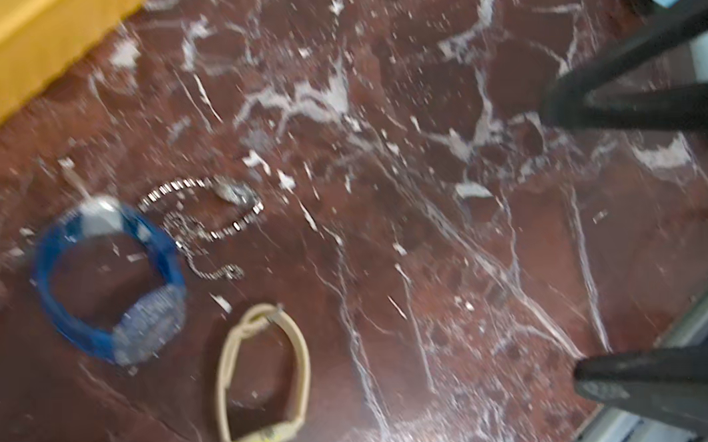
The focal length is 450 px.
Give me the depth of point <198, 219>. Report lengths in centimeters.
24.7 cm.
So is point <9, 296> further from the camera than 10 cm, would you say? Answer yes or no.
Yes.
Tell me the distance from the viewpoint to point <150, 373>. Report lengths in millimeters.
208 mm.
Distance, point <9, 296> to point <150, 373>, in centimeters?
7.9 cm.
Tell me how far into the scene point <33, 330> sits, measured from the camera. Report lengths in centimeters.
19.1 cm.
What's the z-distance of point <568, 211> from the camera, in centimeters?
36.4 cm.
